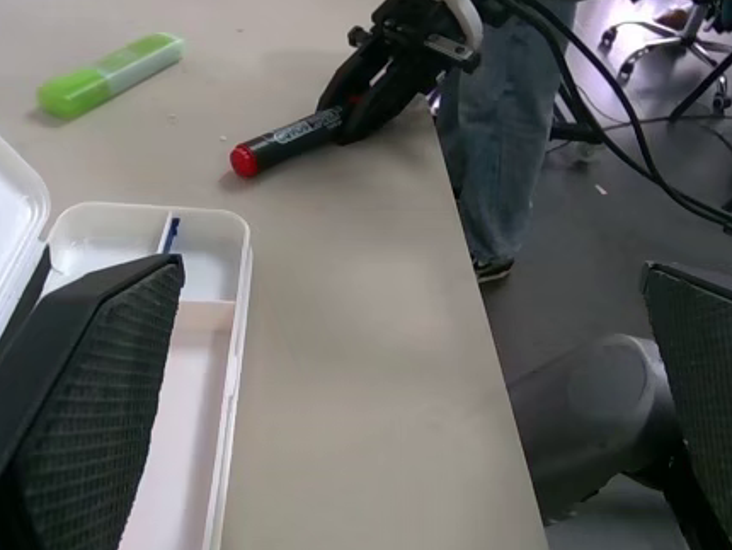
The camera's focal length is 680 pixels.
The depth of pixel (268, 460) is two hundred forty-eight millimetres.
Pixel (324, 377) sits two hundred eighty millimetres from the camera.
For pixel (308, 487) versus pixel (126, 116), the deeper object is pixel (126, 116).
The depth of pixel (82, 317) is seventy-two millimetres.
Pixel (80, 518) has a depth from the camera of sixty-eight millimetres.
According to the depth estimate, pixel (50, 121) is three hundred eighty millimetres from the camera.
